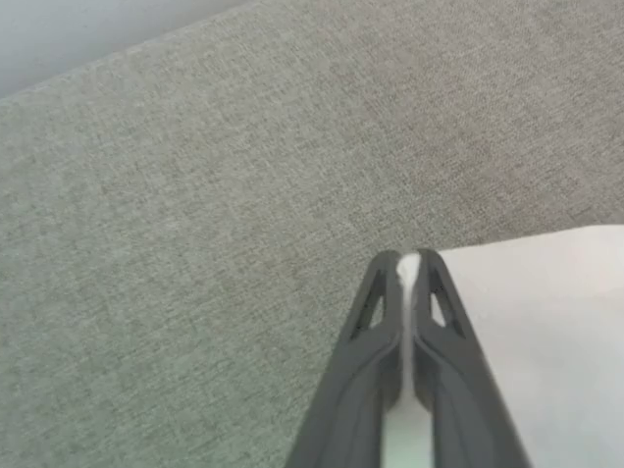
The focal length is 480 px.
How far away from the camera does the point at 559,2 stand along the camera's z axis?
15.7 centimetres

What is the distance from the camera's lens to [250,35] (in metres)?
0.16

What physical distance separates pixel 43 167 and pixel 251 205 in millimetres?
58

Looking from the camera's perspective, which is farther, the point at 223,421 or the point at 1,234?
the point at 1,234

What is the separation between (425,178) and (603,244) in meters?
0.05

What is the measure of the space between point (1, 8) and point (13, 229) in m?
0.17

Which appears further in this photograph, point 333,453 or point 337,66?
point 337,66

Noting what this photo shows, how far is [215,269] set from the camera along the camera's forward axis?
0.428ft

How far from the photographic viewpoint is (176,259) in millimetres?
133

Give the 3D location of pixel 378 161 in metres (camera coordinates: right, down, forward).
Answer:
(0.019, -0.021, 0.138)

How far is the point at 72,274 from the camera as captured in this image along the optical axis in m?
0.13

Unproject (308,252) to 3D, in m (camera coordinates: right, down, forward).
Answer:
(-0.001, 0.005, 0.130)

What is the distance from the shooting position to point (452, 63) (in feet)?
0.49

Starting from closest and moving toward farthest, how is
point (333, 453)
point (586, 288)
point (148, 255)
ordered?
1. point (333, 453)
2. point (586, 288)
3. point (148, 255)

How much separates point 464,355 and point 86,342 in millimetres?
93

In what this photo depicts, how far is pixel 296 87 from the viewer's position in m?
0.15

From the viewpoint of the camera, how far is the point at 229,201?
0.451 ft

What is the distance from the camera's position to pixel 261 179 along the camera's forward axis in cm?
13.9

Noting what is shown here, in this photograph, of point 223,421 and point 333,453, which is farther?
point 223,421

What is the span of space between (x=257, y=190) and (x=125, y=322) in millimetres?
45

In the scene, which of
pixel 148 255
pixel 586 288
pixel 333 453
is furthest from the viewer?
pixel 148 255

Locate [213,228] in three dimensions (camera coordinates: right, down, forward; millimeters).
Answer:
(-25, -2, 135)
